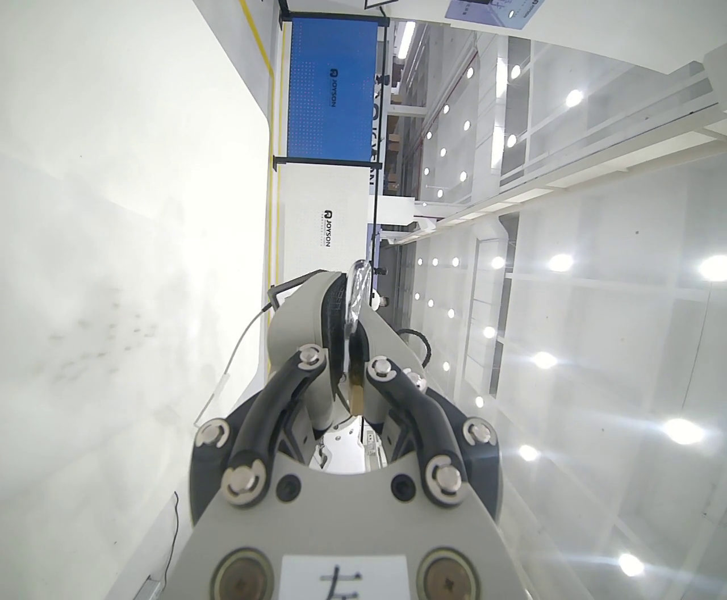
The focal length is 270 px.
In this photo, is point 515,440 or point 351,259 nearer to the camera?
point 351,259

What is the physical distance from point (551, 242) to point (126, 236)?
10292mm

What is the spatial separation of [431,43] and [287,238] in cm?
1308.1

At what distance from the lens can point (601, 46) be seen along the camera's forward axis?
2.52m

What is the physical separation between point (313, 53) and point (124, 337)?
3.48m

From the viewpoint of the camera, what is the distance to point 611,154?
4.89 metres

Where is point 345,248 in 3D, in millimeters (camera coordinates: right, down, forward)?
(-90, -598, 3096)

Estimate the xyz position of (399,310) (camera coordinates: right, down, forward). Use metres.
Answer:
(2.168, 0.459, 12.695)

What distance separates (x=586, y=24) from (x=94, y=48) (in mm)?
4095

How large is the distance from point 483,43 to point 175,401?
1309.8cm

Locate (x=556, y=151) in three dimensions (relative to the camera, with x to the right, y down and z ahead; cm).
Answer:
(549.0, -401.2, 700.4)

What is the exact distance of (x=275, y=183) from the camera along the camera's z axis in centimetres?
295.4

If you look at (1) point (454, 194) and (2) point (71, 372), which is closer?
(2) point (71, 372)

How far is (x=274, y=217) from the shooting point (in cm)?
302.7

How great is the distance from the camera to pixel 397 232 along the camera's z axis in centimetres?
1268.7

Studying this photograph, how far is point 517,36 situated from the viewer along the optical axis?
107.69 inches

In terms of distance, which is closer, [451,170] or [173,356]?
[173,356]

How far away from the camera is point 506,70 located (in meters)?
8.16

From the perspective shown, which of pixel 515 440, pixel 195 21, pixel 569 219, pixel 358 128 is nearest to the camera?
pixel 195 21

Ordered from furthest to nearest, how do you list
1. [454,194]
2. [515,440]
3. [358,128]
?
[454,194] → [515,440] → [358,128]

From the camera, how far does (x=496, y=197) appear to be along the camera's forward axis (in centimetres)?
878.0

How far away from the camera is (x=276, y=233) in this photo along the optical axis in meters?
3.10

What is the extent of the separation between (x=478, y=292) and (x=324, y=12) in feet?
33.11
